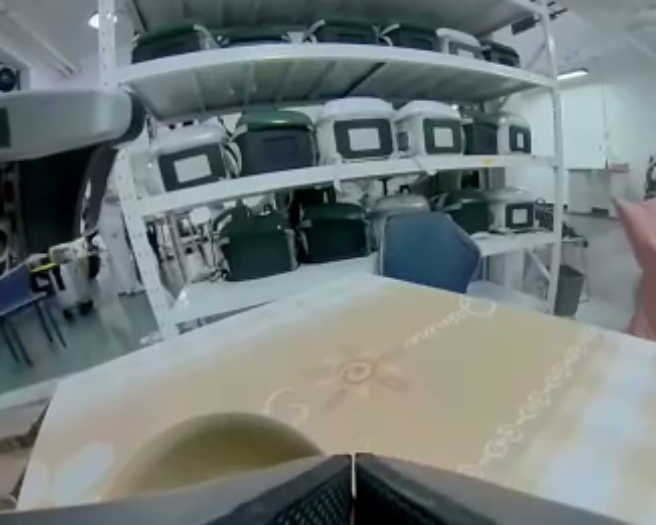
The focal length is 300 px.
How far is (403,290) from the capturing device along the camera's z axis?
0.519m

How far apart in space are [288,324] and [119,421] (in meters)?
0.262

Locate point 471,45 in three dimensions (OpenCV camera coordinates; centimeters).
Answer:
(69.8, -113.5, 130.6)

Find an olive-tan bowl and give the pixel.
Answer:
[202,457]

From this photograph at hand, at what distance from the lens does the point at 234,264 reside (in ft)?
3.881

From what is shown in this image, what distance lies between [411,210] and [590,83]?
5.026m

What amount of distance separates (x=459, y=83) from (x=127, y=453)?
182.1 cm

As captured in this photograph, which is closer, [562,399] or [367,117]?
[562,399]

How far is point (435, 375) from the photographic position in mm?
272

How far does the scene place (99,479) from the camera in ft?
0.627

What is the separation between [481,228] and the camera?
59.61 inches

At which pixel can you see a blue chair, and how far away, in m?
(429, 248), 1.156 m

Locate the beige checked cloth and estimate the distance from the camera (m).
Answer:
(614, 419), 0.158 m

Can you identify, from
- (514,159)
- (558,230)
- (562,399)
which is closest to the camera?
(562,399)

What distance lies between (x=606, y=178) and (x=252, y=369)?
5690 mm

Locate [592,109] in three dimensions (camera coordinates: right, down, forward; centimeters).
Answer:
(407.7, -260.1, 361.2)

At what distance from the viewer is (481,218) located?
59.11 inches

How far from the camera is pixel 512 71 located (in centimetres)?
119.8

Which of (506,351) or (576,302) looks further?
(576,302)

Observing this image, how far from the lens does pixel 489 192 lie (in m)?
1.585
